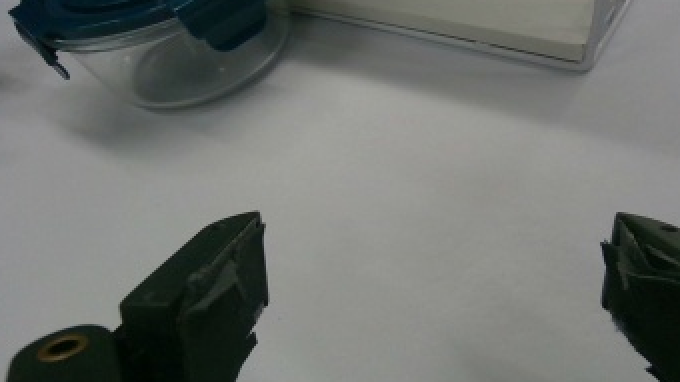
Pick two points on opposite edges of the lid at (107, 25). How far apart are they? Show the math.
Actual size ≈ 12.7 cm
Endpoints: (17, 25), (263, 25)
Apparent size = 263 - 17 = 246 px
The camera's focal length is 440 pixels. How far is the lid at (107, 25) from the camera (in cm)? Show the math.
Distance from the camera = focal length · actual size / apparent size = 440 · 12.7 / 246 = 22.7 cm
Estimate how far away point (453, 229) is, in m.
0.19
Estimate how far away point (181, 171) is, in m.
0.23
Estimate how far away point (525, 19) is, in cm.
23.7
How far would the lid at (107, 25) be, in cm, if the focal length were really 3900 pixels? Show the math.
Distance from the camera = focal length · actual size / apparent size = 3900 · 12.7 / 246 = 201.3 cm
